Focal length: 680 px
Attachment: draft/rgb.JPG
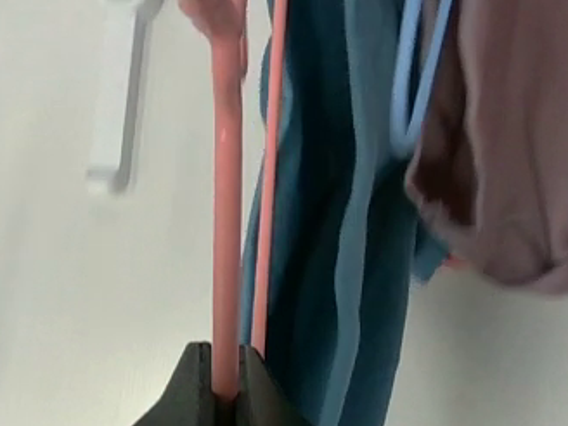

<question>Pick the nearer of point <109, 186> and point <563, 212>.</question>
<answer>point <563, 212></answer>
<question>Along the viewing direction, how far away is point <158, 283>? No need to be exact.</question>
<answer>550 millimeters</answer>
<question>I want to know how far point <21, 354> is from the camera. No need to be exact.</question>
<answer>555 millimeters</answer>
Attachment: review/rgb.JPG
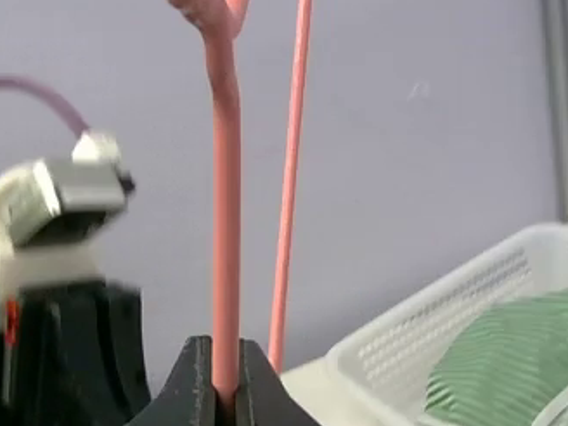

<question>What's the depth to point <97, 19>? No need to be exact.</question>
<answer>694 millimeters</answer>
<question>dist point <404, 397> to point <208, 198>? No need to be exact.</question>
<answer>317 millimeters</answer>
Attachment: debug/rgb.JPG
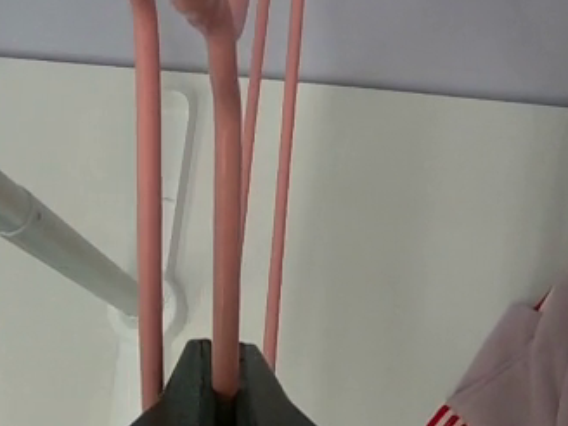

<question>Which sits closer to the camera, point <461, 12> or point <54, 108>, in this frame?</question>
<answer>point <461, 12></answer>
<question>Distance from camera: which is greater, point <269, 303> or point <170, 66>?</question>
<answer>point <170, 66></answer>
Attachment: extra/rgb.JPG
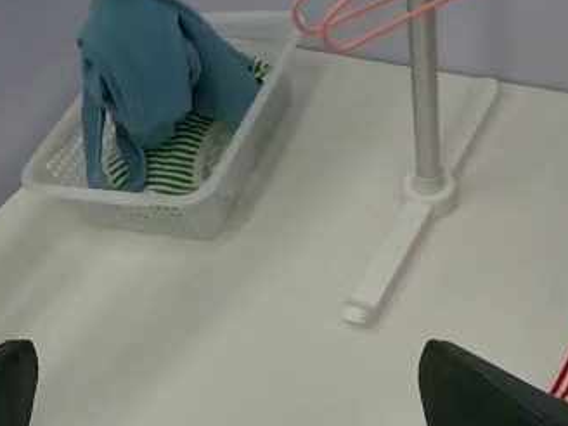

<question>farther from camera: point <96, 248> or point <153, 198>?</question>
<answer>point <96, 248></answer>
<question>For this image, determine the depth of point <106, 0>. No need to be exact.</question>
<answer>744 millimeters</answer>
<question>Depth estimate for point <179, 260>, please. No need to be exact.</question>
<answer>775 millimeters</answer>
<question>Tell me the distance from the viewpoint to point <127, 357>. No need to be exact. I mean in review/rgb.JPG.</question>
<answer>307 millimeters</answer>
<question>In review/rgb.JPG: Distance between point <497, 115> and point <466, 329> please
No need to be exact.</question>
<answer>294 millimeters</answer>
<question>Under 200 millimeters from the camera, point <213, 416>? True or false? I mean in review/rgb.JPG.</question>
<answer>true</answer>
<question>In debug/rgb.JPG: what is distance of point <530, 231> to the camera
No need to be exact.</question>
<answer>520 millimeters</answer>
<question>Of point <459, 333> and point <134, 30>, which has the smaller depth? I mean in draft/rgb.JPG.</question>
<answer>point <459, 333></answer>
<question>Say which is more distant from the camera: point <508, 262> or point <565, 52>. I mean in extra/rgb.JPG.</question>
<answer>point <565, 52></answer>
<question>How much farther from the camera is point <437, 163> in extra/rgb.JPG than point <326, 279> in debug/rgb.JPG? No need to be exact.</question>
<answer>186 millimeters</answer>
